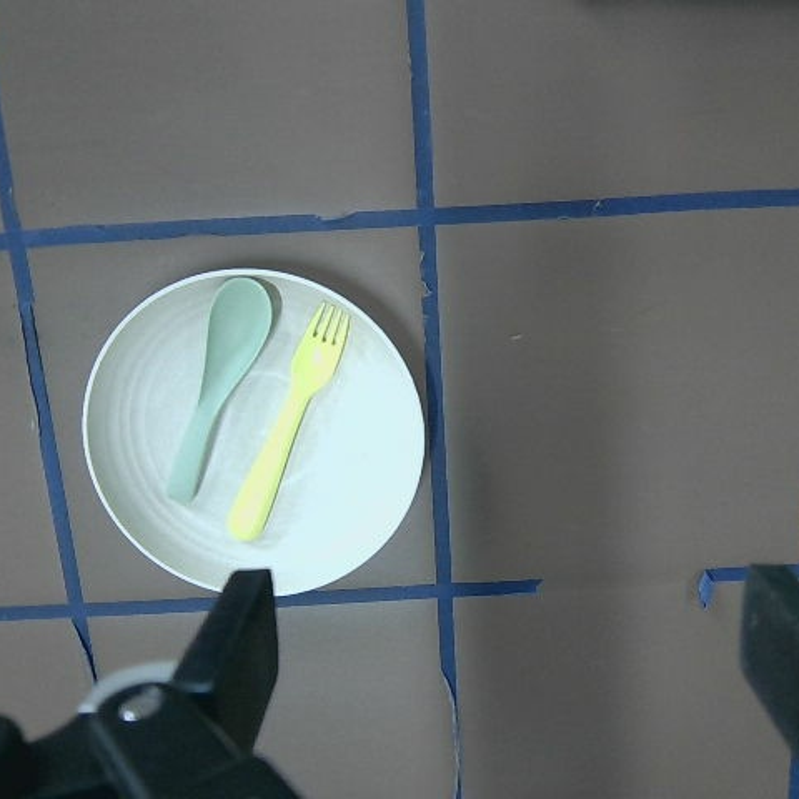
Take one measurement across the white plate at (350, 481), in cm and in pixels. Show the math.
Real size ≈ 20.2 cm
Edge pixels: (84, 432), (423, 432)
Apparent size = 423 − 84 = 339 px
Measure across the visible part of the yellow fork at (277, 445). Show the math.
Real size ≈ 15.5 cm
Edge pixels: (236, 538), (338, 310)
Apparent size = √((338 − 236)² + (538 − 310)²) = 250 px
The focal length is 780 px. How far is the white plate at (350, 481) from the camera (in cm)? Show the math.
Depth = focal length × real size ÷ apparent size = 780 × 20.2 ÷ 339 = 46.5 cm
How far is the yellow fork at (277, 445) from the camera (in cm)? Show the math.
Depth = focal length × real size ÷ apparent size = 780 × 15.5 ÷ 250 = 48.4 cm
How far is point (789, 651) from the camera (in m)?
0.12
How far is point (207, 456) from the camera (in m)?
0.48
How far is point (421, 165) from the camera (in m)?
0.44
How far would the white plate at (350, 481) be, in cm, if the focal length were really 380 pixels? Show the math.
Depth = focal length × real size ÷ apparent size = 380 × 20.2 ÷ 339 = 22.6 cm
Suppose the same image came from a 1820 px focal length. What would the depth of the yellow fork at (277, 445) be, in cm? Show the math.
Depth = focal length × real size ÷ apparent size = 1820 × 15.5 ÷ 250 = 112.8 cm
